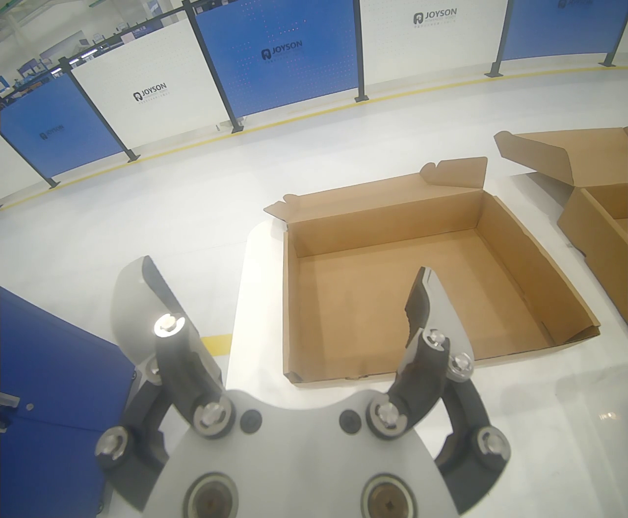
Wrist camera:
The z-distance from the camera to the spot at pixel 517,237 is 0.293 m.
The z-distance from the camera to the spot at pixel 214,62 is 2.328 m.
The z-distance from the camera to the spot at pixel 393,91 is 2.594 m.
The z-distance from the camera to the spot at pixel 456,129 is 1.877 m.
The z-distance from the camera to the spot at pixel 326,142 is 2.199 m.
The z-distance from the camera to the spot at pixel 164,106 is 2.648 m.
